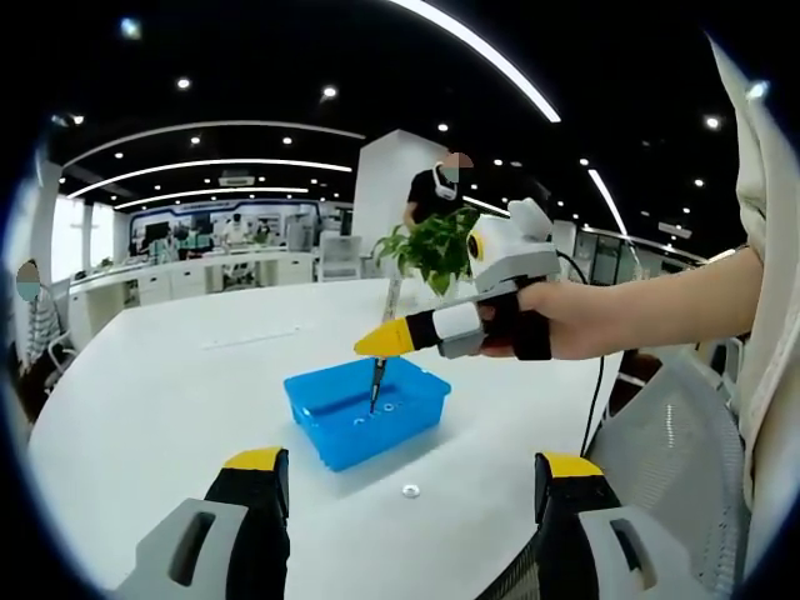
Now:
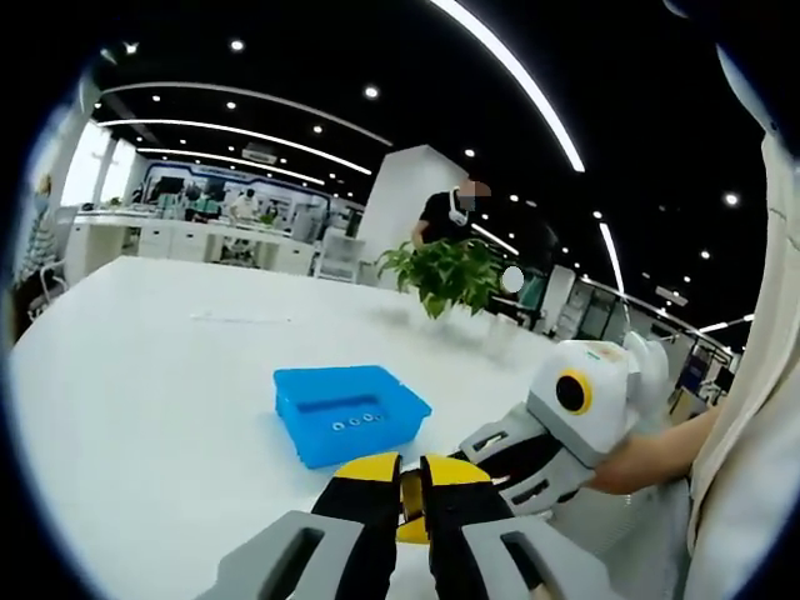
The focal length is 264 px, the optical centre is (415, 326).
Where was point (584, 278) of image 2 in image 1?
[585, 227]
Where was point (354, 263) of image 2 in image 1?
[355, 259]
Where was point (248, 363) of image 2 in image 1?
[261, 379]
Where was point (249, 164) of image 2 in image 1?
[229, 191]
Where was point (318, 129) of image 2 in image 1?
[287, 140]
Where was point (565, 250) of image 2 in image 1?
[561, 204]
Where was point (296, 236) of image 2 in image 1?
[292, 248]
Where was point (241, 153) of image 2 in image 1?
[218, 182]
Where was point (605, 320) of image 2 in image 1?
[615, 266]
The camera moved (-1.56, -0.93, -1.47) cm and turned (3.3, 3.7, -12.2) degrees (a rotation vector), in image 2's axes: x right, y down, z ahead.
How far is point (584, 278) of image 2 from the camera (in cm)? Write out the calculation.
Match in image 1: (585, 227)
Lens distortion: too large to triangulate
Depth ≈ 494.2 cm
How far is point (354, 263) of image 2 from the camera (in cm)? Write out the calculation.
Match in image 1: (355, 259)
Lens distortion: small
Corrected for the turn = (355, 259) rotated by (-3.3, -3.7, 12.2) degrees = (352, 261)
Disparity in x = 352 − 354 = -2 px, too small to triangulate
Depth ≈ 310.1 cm
